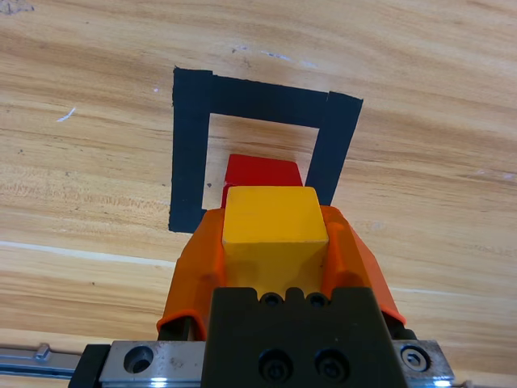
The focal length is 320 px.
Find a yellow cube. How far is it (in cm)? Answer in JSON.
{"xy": [275, 238], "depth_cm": 11.8}
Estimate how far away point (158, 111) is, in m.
0.175
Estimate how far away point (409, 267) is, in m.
0.232
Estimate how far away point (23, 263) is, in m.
0.225
